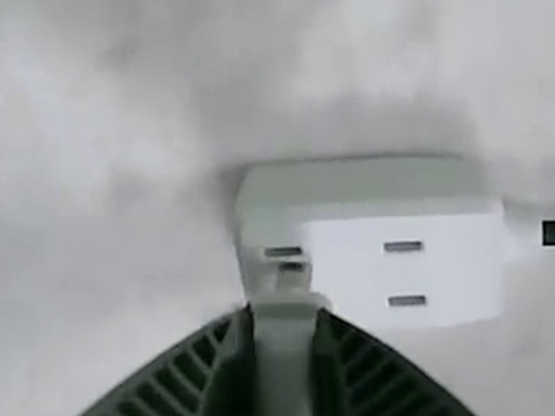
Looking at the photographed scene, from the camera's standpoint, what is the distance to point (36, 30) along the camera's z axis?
0.15 m

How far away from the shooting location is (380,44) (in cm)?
14.2

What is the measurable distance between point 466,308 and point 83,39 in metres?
0.09

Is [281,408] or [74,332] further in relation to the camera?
[74,332]

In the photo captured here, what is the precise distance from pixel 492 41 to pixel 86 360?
0.369 ft

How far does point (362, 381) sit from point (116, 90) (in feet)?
0.24

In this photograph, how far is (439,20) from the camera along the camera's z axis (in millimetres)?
139

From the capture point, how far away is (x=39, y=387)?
189 millimetres

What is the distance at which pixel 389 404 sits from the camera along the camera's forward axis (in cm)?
10.7

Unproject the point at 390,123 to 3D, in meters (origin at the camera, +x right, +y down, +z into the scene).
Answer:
(0.021, -0.016, 0.149)

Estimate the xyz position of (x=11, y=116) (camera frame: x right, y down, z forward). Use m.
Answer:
(-0.052, -0.018, 0.156)

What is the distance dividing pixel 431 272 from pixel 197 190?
0.05 metres

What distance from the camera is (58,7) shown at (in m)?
0.14

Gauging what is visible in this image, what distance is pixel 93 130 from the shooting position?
6.09 inches

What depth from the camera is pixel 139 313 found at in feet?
0.57

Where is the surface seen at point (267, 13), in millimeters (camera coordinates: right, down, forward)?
(-2, -35, 141)

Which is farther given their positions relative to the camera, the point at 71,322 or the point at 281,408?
the point at 71,322

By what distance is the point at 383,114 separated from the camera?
0.15 meters

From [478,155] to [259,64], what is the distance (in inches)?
1.77
